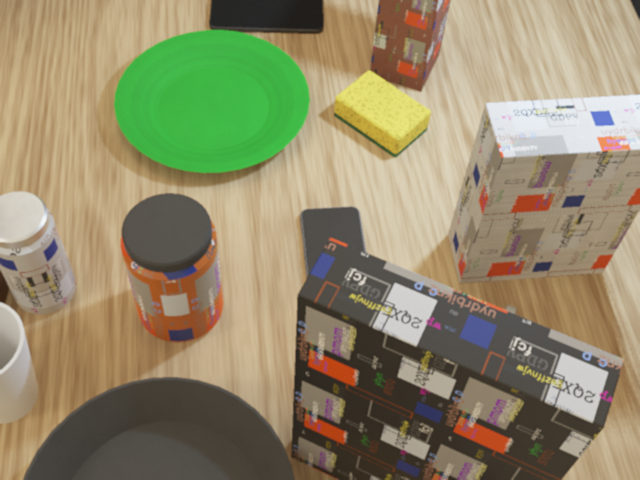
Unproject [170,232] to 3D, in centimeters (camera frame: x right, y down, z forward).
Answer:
(-13.5, -0.7, 77.5)

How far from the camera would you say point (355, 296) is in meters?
0.564

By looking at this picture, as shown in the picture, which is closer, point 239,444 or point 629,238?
point 239,444

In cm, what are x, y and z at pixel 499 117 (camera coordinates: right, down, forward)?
(16.3, -11.1, 78.1)

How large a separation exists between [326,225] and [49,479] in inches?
15.24

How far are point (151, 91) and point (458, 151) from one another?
382 mm

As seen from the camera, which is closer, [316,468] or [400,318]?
[400,318]

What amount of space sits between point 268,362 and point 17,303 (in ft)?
0.874

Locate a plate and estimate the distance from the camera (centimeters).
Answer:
(211, 101), 105.9 centimeters

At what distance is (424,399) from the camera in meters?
0.597

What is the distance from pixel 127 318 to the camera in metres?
0.888

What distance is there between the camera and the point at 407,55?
1.048 meters

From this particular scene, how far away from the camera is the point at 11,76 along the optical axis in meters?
1.074

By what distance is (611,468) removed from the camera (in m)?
0.819

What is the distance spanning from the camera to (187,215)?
0.787m

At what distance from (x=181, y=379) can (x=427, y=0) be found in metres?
0.503

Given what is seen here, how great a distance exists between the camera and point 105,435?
31.74 inches

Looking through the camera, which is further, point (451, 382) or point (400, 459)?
point (400, 459)
